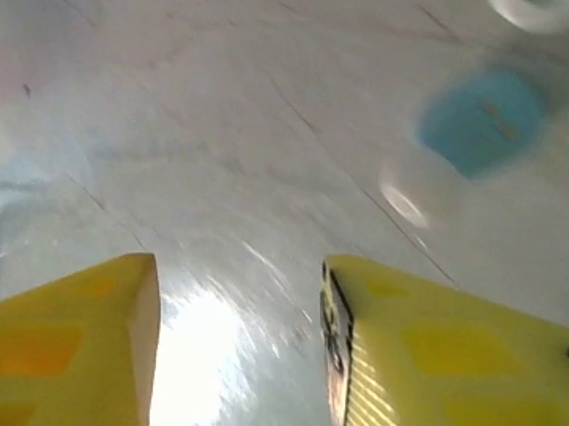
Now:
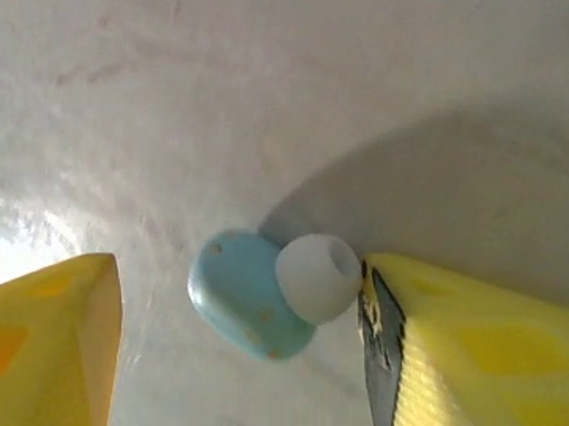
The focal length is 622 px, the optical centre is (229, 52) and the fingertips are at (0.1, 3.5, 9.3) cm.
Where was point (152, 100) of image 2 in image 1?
[203, 62]
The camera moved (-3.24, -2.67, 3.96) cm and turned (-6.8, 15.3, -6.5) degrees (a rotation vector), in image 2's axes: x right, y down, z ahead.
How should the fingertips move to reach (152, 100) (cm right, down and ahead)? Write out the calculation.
Match in image 1: (203, 62)
Lens distortion: small
With the camera's turn undone = (203, 62) rotated by (6.8, -15.3, 6.5) degrees = (33, -27)
Disparity in y = -27 − 100 = -127 px
Pixels from centre = -27 − 52 = -79 px
Depth = (focal length × move down − pixels from centre × move ahead) ÷ disparity = (622 × (-2.67) − (-79) × 3.96) ÷ (-127) = (-1660.74 − (-312.84)) ÷ (-127) = -1347.9 ÷ (-127) = 10.6 cm
Right of the camera = (x − centre x) × depth ÷ focal length = (152 − 229) × 10.6 ÷ 622 = -1.3 cm
Down from the camera = (y − centre y) × depth ÷ focal length = (100 − 52) × 10.6 ÷ 622 = 0.8 cm
Offset = (right, down, depth) − fingertips = (-1.3, 0.8, 10.6) − (0.1, 3.5, 9.3) = (-1.4, -2.7, 1.3) cm
Between the fingers? no
